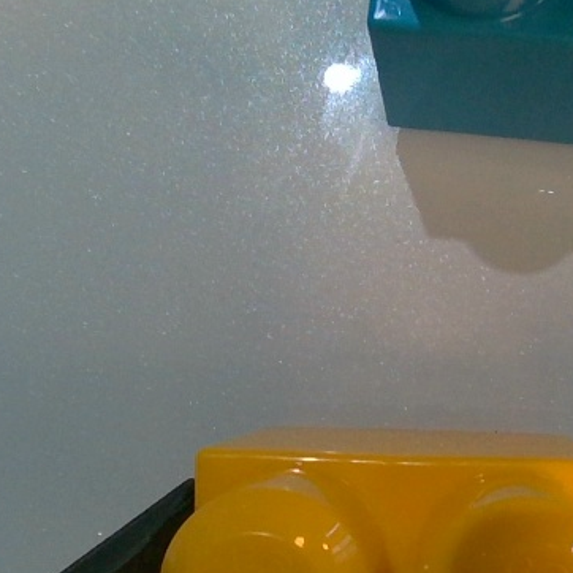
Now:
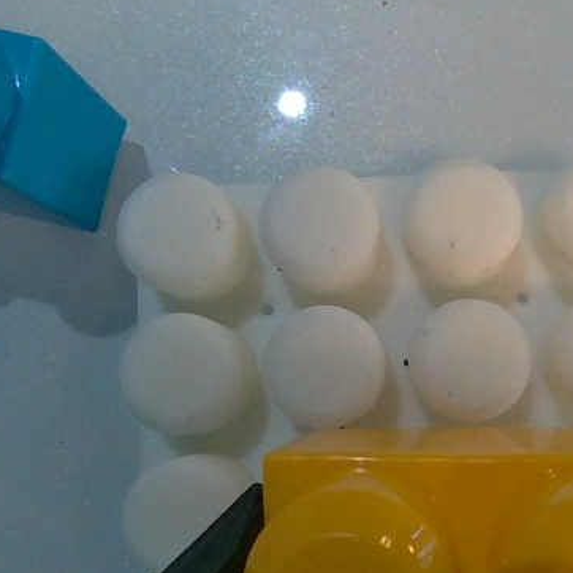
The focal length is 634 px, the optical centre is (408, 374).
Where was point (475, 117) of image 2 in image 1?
out of view
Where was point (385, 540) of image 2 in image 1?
moved
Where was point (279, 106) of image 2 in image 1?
out of view
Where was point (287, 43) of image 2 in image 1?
out of view
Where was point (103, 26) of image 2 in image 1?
out of view
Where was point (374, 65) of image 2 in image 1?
out of view
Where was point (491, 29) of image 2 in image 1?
out of view
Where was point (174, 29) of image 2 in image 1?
out of view
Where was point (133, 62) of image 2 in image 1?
out of view
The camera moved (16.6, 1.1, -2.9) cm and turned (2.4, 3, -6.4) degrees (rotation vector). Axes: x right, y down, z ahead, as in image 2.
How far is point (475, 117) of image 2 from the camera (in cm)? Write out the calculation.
Same point in image 1: out of view, so can't triangulate
Estimated depth ≈ 16.8 cm
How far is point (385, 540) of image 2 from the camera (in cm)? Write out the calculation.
Same point in image 1: it moved, so can't triangulate
Estimated depth ≈ 7.0 cm
